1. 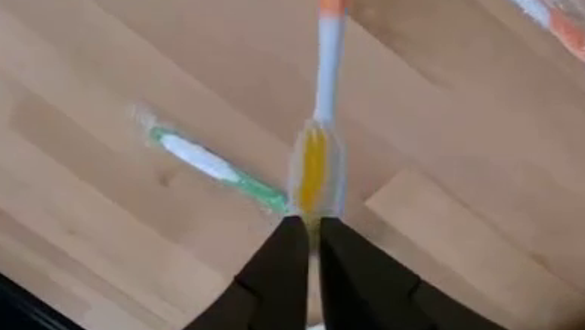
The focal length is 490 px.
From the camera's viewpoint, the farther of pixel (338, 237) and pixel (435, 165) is pixel (435, 165).
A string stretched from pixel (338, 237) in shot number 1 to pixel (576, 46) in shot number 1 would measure 22.6 centimeters.
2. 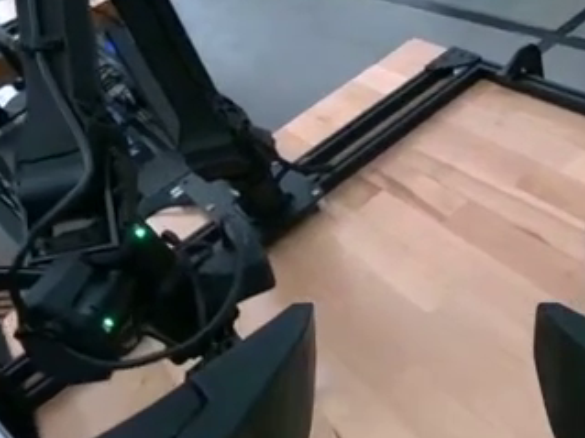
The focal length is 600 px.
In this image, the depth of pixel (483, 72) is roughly 82.5 centimeters.
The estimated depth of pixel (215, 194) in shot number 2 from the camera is 82.4 centimeters.
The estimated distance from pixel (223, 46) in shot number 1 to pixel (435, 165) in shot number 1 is 15.1 centimeters.
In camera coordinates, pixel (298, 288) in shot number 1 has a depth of 7.2 centimeters.
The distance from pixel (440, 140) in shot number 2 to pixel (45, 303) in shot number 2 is 53.6 centimeters.
